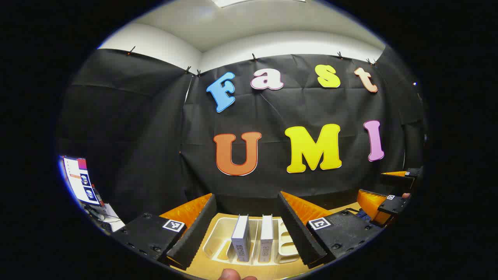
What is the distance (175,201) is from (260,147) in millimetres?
688

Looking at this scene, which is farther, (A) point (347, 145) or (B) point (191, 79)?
(B) point (191, 79)

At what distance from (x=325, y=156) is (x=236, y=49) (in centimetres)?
126.4

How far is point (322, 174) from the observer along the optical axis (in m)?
0.592

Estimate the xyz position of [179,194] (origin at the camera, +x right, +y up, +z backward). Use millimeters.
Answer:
(-465, -407, -665)

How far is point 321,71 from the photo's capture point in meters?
0.651

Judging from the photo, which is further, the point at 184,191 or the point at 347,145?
the point at 184,191

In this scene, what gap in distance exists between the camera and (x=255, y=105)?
0.709 m

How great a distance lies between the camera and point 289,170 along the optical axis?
64.0 centimetres

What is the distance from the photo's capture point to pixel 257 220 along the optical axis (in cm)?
37.0

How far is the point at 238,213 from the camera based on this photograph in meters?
0.671

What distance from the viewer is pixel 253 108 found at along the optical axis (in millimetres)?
710

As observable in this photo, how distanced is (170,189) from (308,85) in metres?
1.179

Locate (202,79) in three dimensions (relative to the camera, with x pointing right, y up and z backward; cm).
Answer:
(-35.7, 54.8, -80.5)

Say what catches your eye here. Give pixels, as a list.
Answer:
- white slotted rack (218, 241)

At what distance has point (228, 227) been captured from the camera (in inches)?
14.98

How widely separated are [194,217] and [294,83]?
2.821 ft
